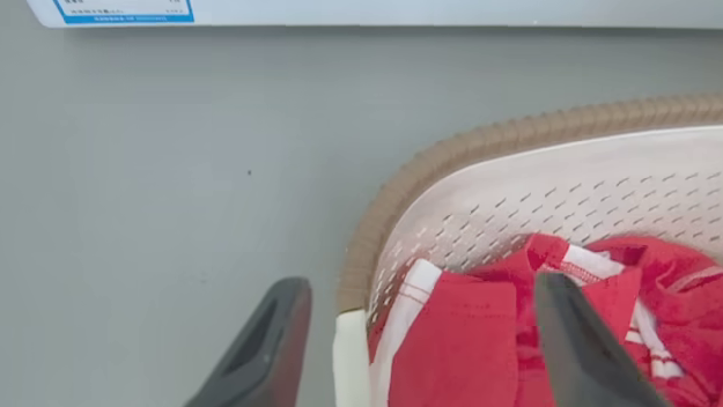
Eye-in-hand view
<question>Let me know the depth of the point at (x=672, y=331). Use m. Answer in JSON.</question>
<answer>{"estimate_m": 0.306}</answer>
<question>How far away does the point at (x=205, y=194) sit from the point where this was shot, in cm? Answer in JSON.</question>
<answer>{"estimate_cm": 35.7}</answer>
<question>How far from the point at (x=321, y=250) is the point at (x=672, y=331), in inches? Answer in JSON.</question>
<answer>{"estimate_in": 8.4}</answer>
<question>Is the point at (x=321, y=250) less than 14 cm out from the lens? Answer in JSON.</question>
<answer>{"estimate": false}</answer>
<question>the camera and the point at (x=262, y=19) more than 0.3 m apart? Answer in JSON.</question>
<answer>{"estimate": true}</answer>
